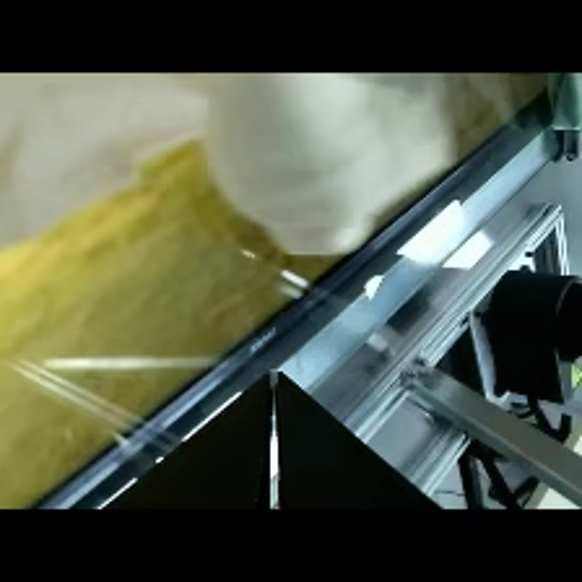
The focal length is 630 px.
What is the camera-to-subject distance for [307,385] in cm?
50.6

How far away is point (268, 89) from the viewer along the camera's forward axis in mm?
443

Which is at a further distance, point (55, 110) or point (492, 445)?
point (492, 445)

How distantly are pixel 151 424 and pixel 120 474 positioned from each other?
0.124 feet

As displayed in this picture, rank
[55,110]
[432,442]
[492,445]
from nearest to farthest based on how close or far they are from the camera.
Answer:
[55,110] < [492,445] < [432,442]

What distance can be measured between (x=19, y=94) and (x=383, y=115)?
12.90 inches

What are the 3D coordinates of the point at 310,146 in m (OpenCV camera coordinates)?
(0.031, -0.120, 0.486)

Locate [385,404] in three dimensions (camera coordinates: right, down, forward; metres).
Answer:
(0.103, 0.093, 0.560)

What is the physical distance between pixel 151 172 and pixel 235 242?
88 millimetres

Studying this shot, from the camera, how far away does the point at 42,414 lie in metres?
0.36

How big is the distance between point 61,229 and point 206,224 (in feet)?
0.35

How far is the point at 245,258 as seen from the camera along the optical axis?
1.507 feet

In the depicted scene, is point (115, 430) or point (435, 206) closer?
point (115, 430)

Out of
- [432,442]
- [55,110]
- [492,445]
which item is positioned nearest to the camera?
[55,110]

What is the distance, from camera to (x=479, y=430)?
487mm

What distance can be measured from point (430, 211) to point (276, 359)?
247 mm

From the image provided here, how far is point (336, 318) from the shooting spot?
0.52m

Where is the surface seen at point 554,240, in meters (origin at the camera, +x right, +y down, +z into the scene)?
(0.354, -0.076, 0.780)

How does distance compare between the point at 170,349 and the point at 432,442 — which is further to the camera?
the point at 432,442

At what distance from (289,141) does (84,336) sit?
21.1 centimetres

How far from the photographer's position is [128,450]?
415mm

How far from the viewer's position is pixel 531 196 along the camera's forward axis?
0.76 m

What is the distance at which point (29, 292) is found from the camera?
344mm
